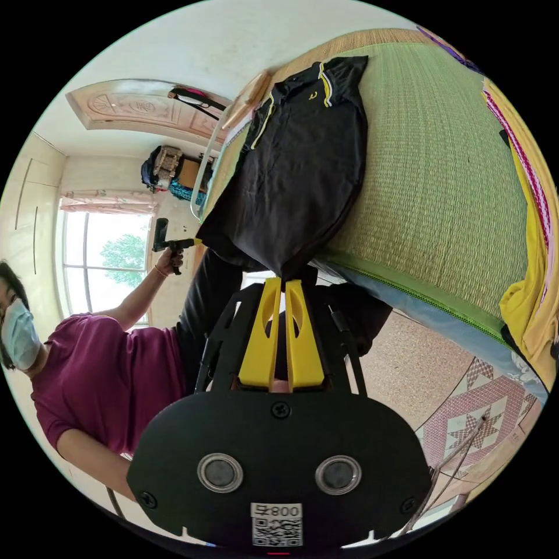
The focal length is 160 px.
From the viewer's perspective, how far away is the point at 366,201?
0.645ft

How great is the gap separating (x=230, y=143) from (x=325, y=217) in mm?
917

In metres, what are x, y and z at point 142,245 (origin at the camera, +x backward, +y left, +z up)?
(-2.317, 2.511, 0.634)

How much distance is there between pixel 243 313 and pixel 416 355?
766 mm

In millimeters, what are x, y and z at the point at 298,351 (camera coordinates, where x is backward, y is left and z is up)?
(-69, -9, -32)

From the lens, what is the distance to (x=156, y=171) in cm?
142.7

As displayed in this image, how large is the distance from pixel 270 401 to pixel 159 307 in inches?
146.45

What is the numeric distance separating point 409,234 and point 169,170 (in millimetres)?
2505

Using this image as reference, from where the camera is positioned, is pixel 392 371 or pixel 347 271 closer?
pixel 347 271

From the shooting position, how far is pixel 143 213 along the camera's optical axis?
6.570 ft

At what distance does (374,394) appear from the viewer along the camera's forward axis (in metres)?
0.592

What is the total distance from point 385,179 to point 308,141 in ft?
0.728

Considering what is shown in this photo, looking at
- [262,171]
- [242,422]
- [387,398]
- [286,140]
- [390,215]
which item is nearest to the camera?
[242,422]

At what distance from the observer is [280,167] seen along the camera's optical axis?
35.6 centimetres

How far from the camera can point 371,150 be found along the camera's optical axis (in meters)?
0.187

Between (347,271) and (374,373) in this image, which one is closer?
(347,271)

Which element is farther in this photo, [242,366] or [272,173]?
[272,173]

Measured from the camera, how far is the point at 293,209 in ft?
0.972

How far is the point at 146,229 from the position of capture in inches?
89.12

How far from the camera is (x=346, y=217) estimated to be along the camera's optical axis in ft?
0.721

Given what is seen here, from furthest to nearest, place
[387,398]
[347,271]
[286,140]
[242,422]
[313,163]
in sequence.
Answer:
[387,398]
[286,140]
[313,163]
[347,271]
[242,422]

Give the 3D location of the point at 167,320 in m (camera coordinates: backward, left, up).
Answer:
(-2.956, 2.421, -0.859)

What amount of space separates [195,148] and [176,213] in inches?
49.98
